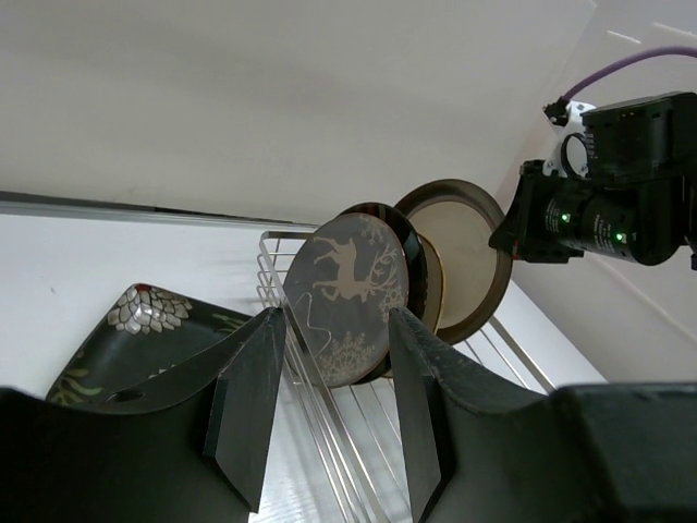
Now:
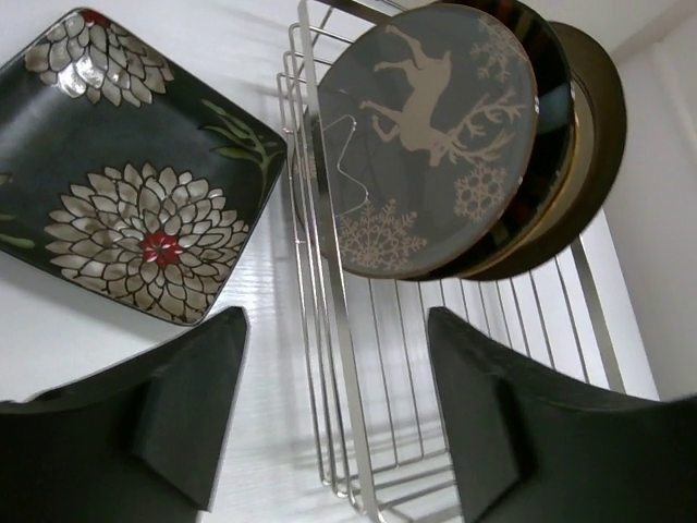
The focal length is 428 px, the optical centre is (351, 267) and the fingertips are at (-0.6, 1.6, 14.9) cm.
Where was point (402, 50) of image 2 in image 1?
[326, 247]
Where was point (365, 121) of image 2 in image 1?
[319, 294]
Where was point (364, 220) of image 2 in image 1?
[335, 353]
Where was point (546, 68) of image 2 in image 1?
[400, 227]
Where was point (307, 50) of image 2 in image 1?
[271, 268]
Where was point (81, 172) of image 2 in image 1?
[145, 376]
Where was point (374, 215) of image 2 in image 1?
[340, 346]
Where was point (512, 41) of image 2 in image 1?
[378, 221]
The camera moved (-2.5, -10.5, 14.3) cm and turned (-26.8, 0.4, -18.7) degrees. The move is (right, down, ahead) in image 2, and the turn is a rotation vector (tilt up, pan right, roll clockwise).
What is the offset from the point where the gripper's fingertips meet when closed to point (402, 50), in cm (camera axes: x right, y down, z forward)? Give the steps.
Match in image 1: (326, 247)
Lens distortion: small
With the camera's turn undone = (326, 247) rotated by (26.8, -0.4, 18.7) degrees = (364, 20)
Shift in x = 364 - 402 = -38 px
Pixels from centre = 364 - 351 = 13 px
Depth = (focal length * move right - pixels from centre * move ahead) / shift = (428 * (-2.5) - 13 * 14.3) / (-38) = (-1070 - 185.9) / (-38) = -1255.9 / (-38) = 33.1 cm
Right of the camera ~ 4.0 cm
Down from the camera ~ -16.9 cm
From the fingertips = (right, down, depth) - fingertips = (4.0, -16.9, 33.1) - (-0.6, 1.6, 14.9) = (4.6, -18.5, 18.2) cm
Between the fingers? no
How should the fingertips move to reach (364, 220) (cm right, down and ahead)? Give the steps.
Match in image 1: (335, 353)
Lens distortion: small
With the camera's turn undone = (335, 353) rotated by (26.8, -0.4, 18.7) degrees = (338, 142)
Shift in y = 142 - 220 = -78 px
Pixels from centre = 142 - 267 = -125 px
Depth = (focal length * move down - pixels from centre * move ahead) / shift = (428 * (-10.5) - (-125) * 14.3) / (-78) = (-4494 - (-1787.5)) / (-78) = -2706.5 / (-78) = 34.7 cm
Right of the camera = (x - centre x) * depth / focal length = (364 - 351) * 34.7 / 428 = 1.1 cm
Down from the camera = (y - centre y) * depth / focal length = (220 - 267) * 34.7 / 428 = -3.8 cm
From the fingertips = (right, down, depth) - fingertips = (1.1, -3.8, 34.7) - (-0.6, 1.6, 14.9) = (1.7, -5.4, 19.8) cm
Between the fingers? no
